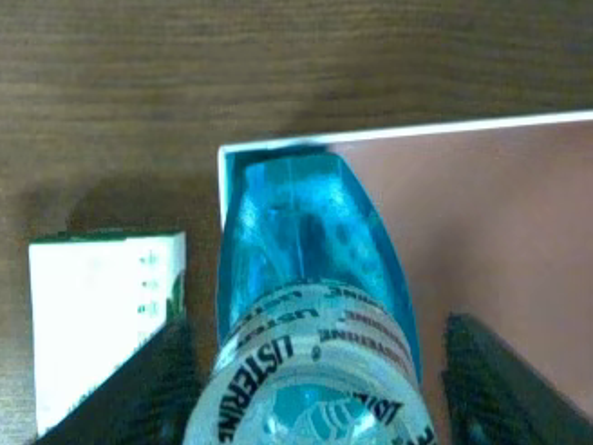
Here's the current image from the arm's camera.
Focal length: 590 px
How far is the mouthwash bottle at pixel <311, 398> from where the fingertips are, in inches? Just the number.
1.1
